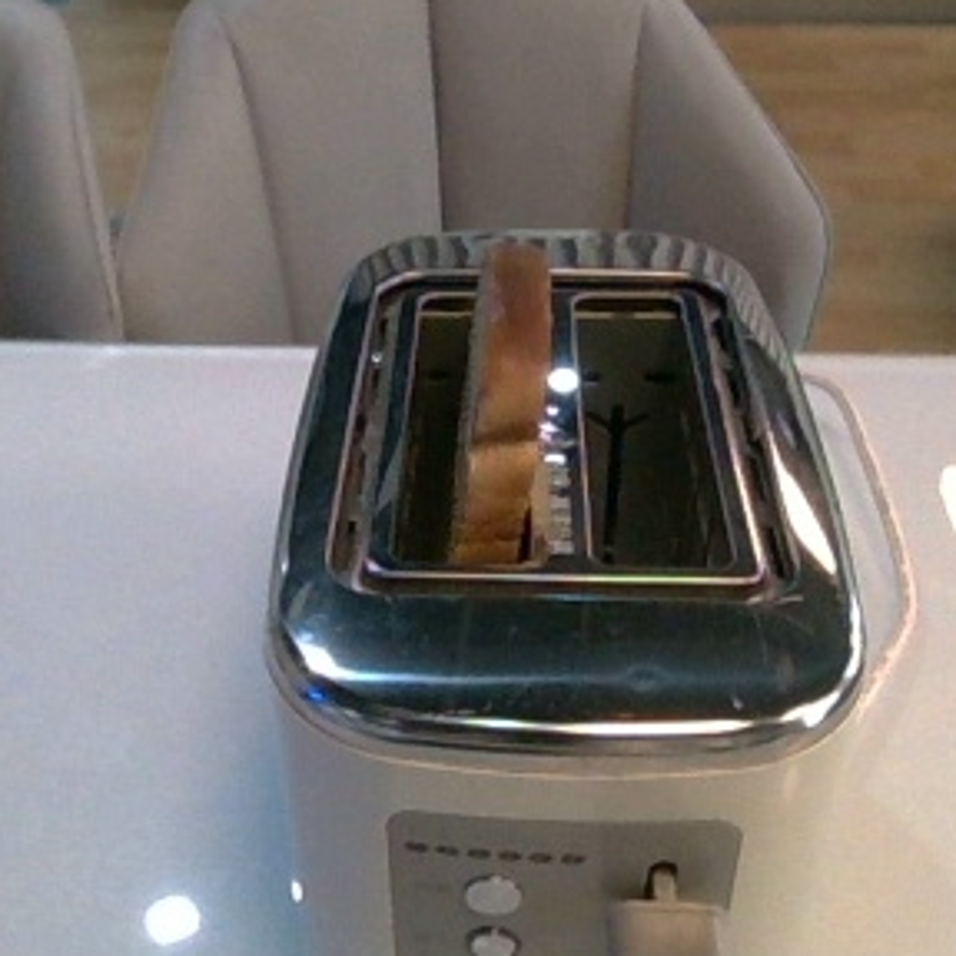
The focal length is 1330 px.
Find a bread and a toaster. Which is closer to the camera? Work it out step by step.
Bread: pixel (499, 506), depth ~ 35.9 cm
Toaster: pixel (565, 755), depth ~ 29.8 cm
Depths: 29.8 < 35.9
Closer to the camera: toaster
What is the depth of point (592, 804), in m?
0.304
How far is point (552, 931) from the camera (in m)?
0.329
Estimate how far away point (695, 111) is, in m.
0.924
